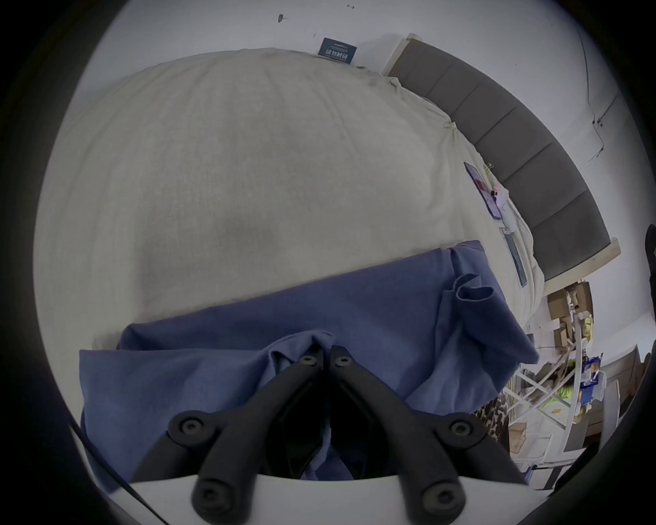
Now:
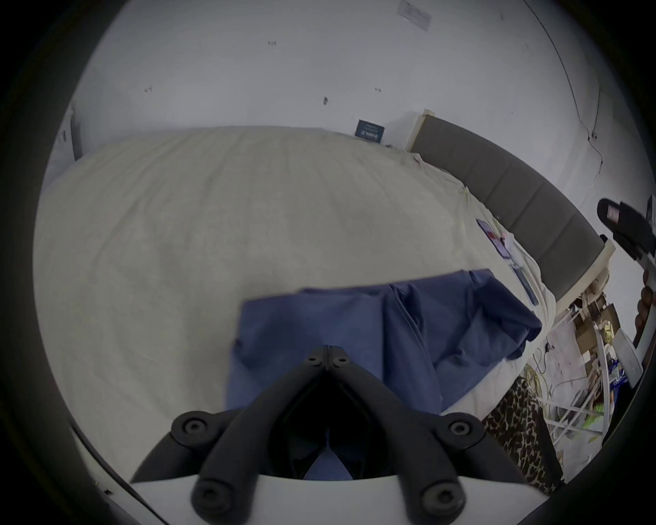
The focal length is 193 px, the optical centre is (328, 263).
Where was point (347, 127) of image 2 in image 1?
[308, 45]
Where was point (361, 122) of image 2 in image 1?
[327, 40]
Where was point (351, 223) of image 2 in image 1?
[246, 166]
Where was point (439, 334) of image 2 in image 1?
hidden
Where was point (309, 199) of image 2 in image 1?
[190, 138]
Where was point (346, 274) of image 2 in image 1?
[207, 276]
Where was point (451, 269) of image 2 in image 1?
[422, 240]
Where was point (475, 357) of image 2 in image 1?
hidden
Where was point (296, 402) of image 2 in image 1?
on the gripper
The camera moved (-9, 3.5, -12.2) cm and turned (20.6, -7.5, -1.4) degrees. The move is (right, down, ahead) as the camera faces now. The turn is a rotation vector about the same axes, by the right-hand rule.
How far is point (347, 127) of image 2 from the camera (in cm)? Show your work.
Same point in image 1: (308, 45)
Lens distortion: too large to triangulate
Depth by eye: about 93.1 cm
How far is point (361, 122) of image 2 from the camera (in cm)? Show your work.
Same point in image 1: (327, 40)
Lens distortion: too large to triangulate
Depth by eye: about 92.0 cm
